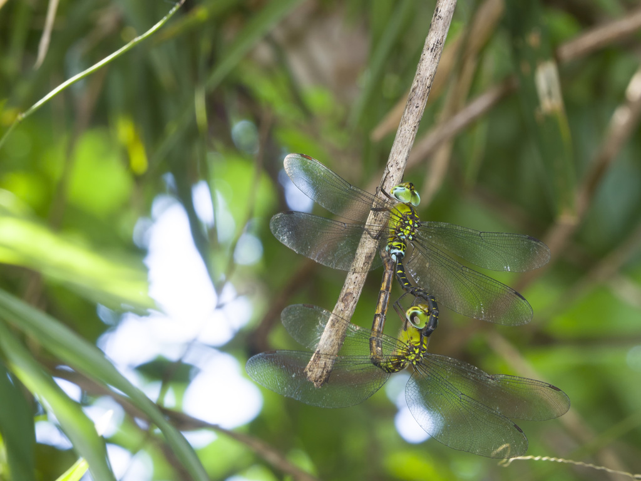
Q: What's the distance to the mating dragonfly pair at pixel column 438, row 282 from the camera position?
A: roughly 8.2 inches
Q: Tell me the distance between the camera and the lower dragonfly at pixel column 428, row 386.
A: roughly 8.2 inches
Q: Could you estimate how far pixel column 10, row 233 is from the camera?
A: roughly 8.4 inches
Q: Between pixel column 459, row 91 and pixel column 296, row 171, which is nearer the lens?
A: pixel column 296, row 171
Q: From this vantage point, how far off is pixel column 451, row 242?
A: roughly 8.5 inches
